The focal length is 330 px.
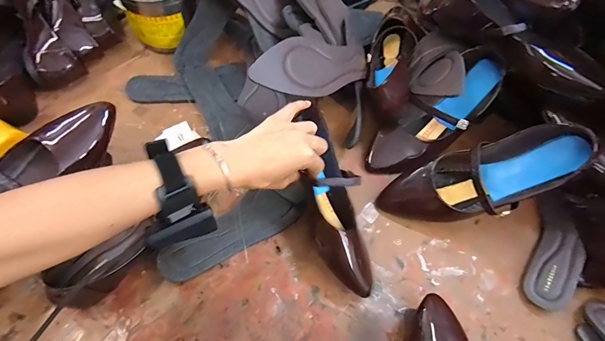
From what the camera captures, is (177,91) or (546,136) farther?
(177,91)

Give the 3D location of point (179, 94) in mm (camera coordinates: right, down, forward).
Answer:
(-210, -130, 564)

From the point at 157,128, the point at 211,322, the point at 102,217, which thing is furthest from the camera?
the point at 157,128

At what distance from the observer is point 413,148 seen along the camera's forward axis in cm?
53.4

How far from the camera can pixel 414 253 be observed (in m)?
0.466

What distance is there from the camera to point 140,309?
0.406m

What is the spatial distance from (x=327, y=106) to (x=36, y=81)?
0.477 m

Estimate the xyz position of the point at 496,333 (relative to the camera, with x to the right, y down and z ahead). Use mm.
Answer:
(248, 208, 423)

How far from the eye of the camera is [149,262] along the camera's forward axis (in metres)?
0.428

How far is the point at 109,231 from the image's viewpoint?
0.278m

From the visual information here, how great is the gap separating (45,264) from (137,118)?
341mm

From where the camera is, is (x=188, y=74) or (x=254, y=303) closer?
(x=254, y=303)

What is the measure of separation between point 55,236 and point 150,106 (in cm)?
35.3

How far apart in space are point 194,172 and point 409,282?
317 millimetres

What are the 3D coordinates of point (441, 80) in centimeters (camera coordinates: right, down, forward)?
(19.9, -12.9, 47.8)

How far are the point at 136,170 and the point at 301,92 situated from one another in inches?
9.12

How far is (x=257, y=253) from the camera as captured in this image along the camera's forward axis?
446mm

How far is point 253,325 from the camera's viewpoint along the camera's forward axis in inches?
15.95

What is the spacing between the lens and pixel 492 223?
490 millimetres

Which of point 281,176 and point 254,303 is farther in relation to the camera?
point 254,303

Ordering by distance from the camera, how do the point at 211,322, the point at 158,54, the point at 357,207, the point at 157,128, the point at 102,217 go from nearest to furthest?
the point at 102,217
the point at 211,322
the point at 357,207
the point at 157,128
the point at 158,54

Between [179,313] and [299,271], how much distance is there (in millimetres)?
157

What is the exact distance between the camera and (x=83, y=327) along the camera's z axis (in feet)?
1.287
